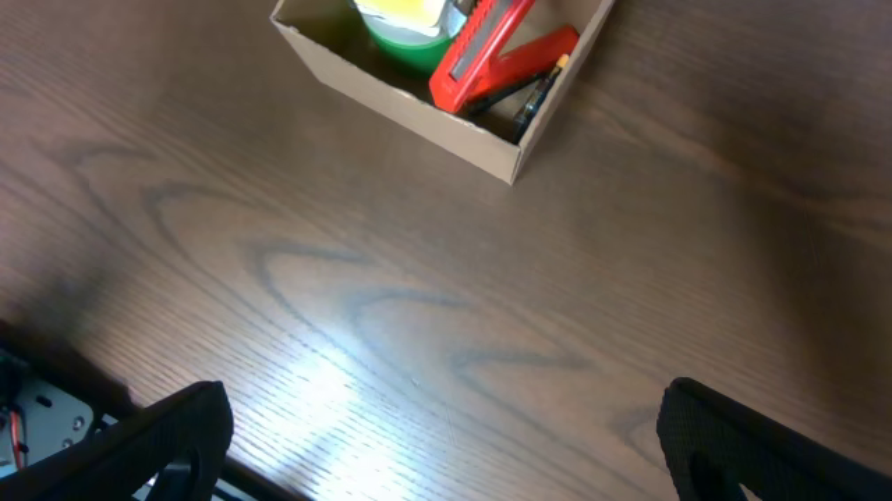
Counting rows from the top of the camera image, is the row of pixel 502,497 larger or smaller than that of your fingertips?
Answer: larger
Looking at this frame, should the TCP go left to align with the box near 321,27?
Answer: yep
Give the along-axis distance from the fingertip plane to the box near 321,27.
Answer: approx. 314 millimeters
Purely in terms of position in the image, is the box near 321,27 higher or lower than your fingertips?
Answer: higher
